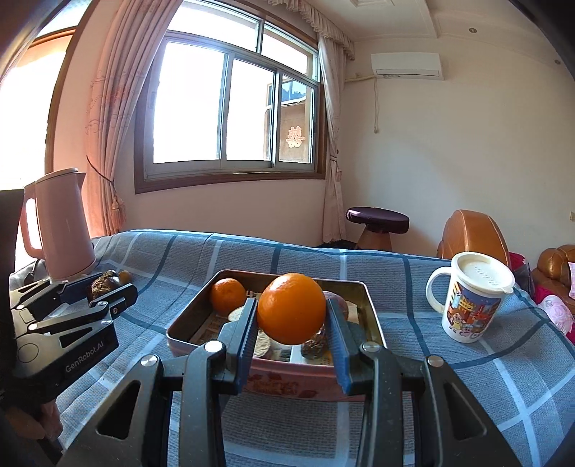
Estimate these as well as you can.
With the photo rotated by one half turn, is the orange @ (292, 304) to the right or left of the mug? right
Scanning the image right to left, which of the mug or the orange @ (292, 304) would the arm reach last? the orange
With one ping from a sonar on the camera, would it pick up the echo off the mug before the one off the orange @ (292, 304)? no
